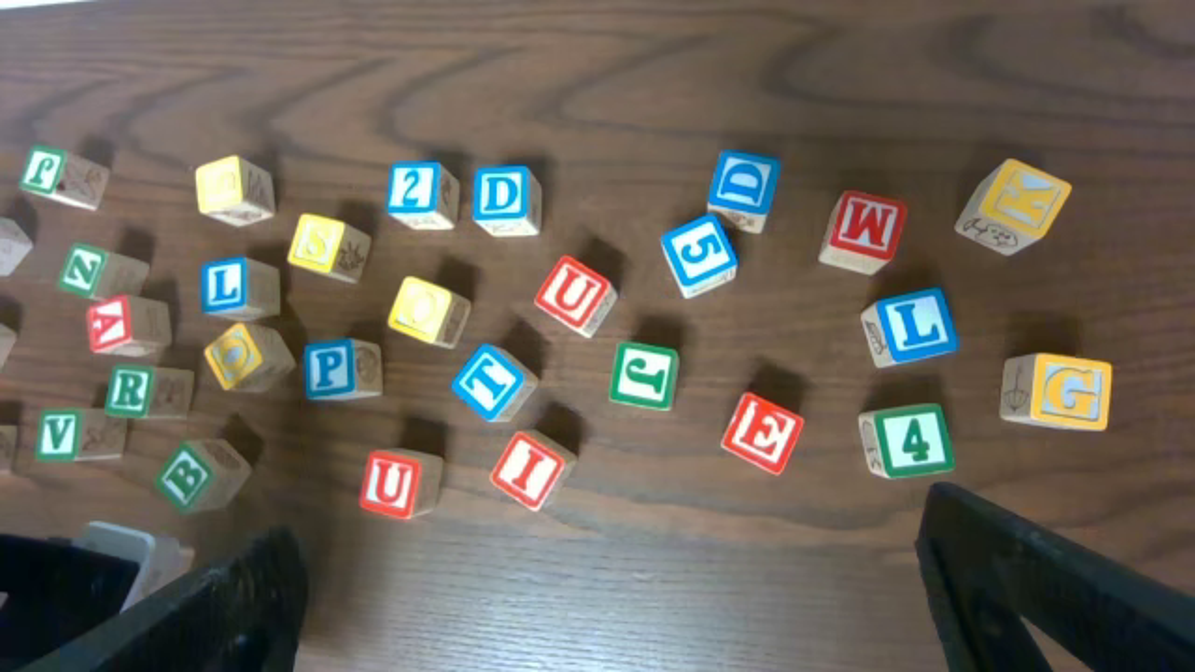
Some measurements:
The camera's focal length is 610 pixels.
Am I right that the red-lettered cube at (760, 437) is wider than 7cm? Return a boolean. False
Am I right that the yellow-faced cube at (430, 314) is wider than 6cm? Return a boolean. False
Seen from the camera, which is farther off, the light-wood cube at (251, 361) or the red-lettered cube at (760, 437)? light-wood cube
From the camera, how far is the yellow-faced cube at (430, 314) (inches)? 12.8
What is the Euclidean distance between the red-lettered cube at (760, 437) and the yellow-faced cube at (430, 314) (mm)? 181
